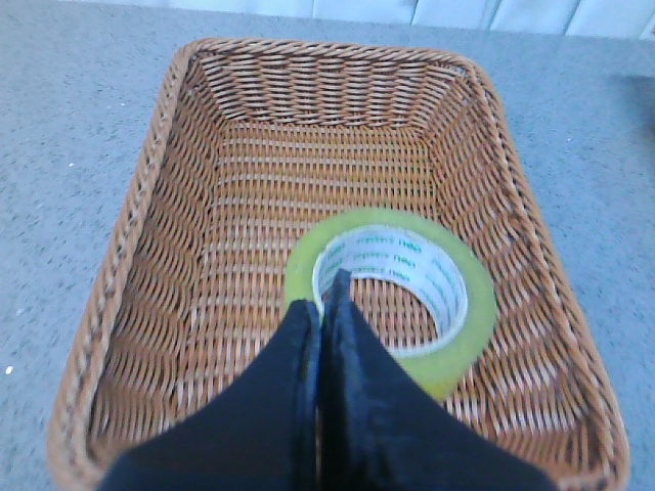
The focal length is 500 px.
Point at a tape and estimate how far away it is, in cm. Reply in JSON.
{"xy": [394, 246], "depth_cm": 29.5}
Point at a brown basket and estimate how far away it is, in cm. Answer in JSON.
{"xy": [276, 135], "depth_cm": 41.7}
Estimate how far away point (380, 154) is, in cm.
41.0
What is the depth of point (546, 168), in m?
0.437
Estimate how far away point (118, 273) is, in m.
0.249
